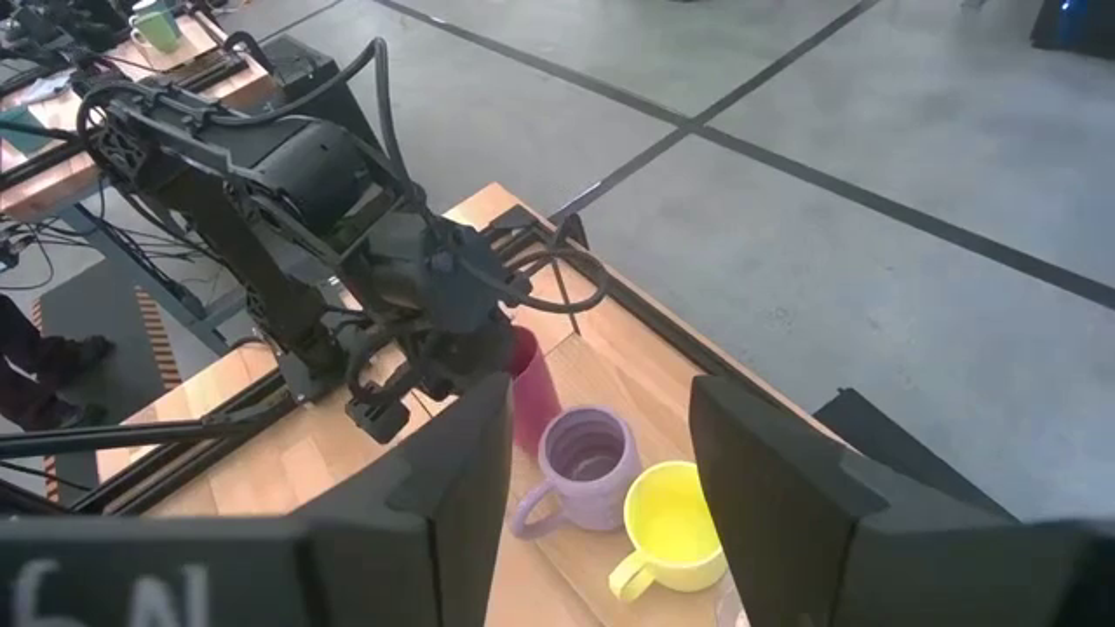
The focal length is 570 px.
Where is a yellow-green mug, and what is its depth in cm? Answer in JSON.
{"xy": [675, 558], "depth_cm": 48.5}
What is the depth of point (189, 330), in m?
2.151
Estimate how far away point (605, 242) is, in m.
2.238
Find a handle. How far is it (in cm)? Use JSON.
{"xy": [629, 580], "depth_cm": 46.8}
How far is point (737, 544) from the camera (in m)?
0.086
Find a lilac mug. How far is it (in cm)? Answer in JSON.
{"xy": [589, 462], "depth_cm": 54.0}
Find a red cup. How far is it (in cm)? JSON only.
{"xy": [532, 382], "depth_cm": 54.9}
